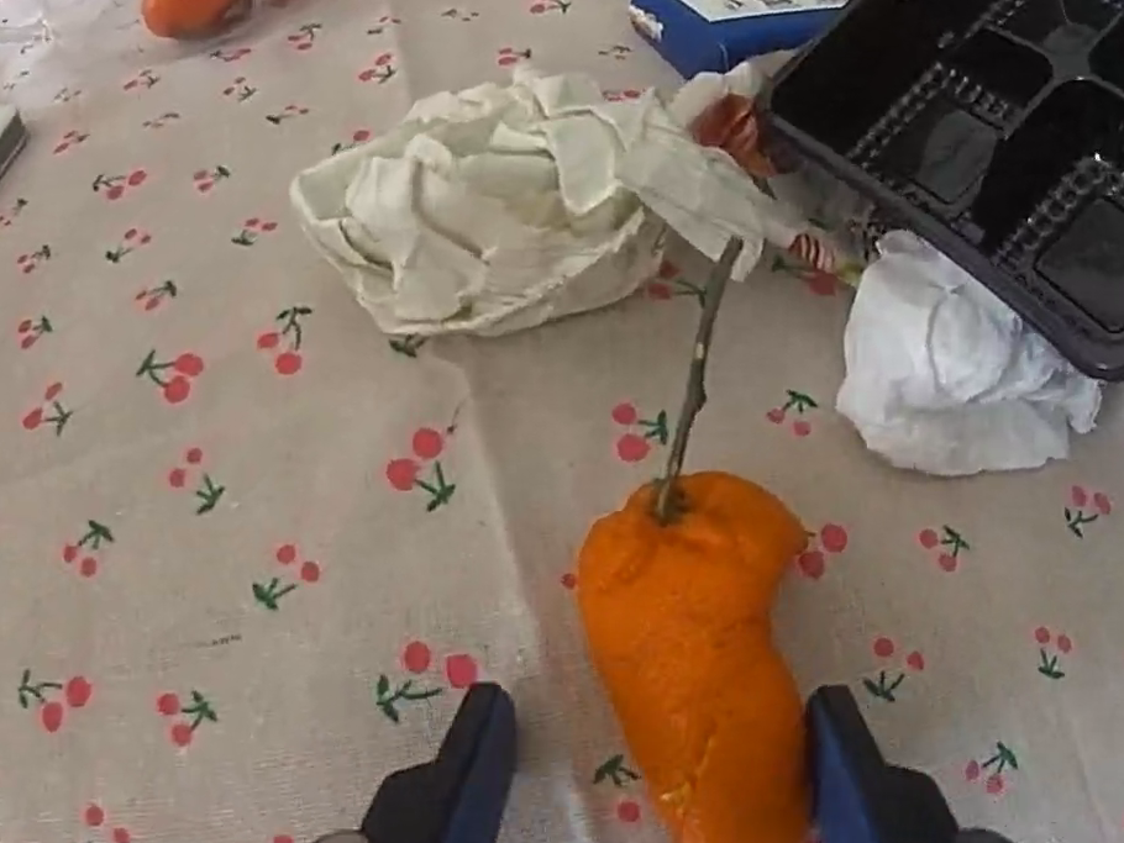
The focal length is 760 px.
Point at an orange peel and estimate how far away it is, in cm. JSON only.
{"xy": [696, 691], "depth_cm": 10.6}
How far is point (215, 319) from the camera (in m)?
0.150
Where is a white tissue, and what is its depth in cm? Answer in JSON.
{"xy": [950, 370], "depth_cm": 14.2}
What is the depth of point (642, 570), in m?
0.116
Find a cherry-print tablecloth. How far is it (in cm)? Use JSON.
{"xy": [194, 507], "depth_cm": 13.1}
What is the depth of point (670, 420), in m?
0.156
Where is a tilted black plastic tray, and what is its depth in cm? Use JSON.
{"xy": [1073, 149], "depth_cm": 13.2}
